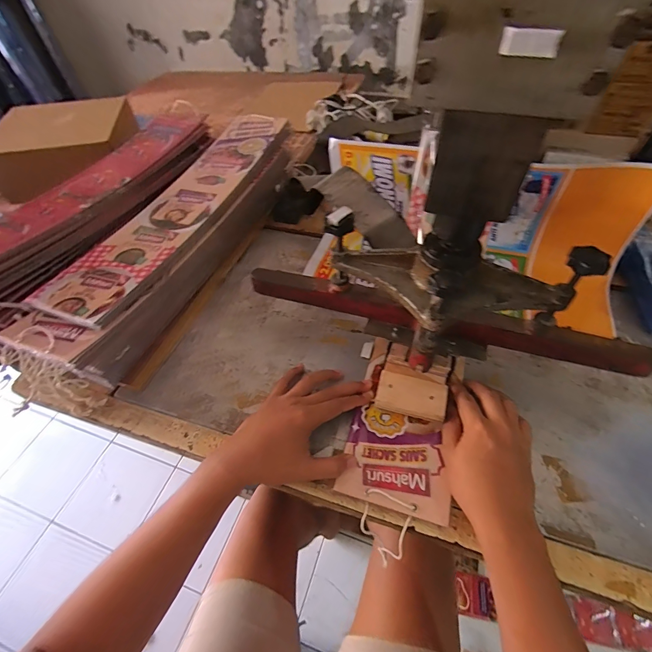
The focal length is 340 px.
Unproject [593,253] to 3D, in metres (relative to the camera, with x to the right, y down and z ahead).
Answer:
(0.247, -0.066, 0.323)

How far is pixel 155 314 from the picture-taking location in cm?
47.8

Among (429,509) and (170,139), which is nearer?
(429,509)

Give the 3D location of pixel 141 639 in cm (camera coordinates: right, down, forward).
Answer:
(-19.1, 32.5, 33.8)

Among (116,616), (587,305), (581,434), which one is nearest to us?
(116,616)

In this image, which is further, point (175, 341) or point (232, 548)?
point (232, 548)

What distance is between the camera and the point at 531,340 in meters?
0.40

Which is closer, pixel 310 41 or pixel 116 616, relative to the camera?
pixel 116 616

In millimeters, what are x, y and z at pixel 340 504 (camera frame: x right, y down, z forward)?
(15, 196, 366)

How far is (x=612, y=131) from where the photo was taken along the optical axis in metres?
0.45

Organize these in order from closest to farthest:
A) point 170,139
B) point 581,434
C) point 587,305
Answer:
point 581,434 < point 587,305 < point 170,139

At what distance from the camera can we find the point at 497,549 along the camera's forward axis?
304 mm

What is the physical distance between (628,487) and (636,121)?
1.414 feet

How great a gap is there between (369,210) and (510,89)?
246mm

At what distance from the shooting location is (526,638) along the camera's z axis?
27.9cm

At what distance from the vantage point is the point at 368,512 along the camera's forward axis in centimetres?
35.9

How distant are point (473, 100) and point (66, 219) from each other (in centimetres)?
57.5

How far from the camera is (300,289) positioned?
1.517ft

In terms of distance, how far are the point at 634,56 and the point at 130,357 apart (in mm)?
694

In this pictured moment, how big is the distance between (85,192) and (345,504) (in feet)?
2.12

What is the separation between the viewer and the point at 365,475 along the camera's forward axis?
1.234ft

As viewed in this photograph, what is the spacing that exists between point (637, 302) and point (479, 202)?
40.8 cm

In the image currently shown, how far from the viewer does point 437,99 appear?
0.24 metres
